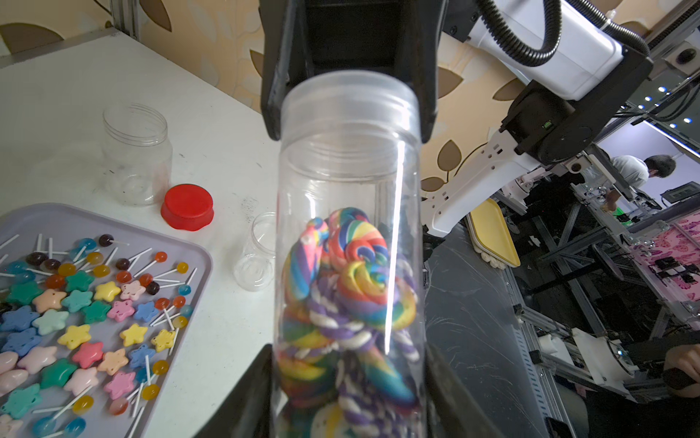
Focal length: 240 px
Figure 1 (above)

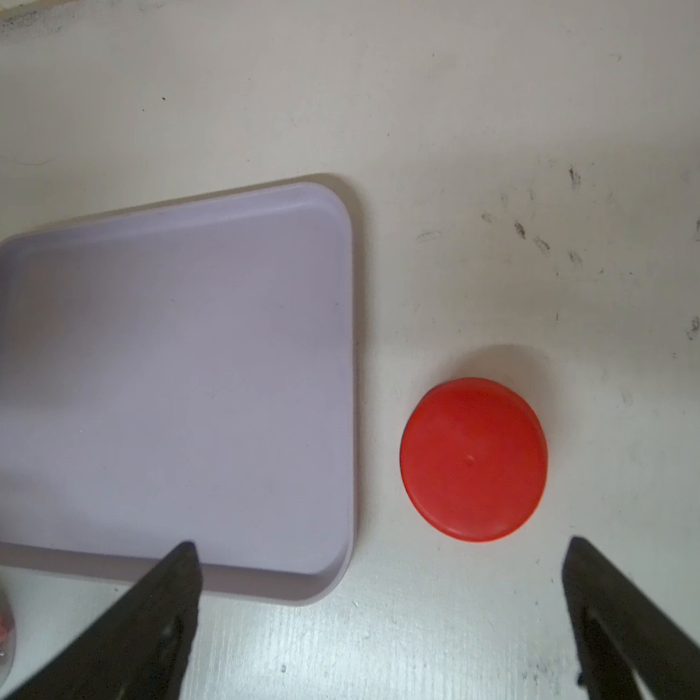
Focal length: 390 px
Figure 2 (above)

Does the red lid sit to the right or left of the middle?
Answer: right
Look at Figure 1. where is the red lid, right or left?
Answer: left
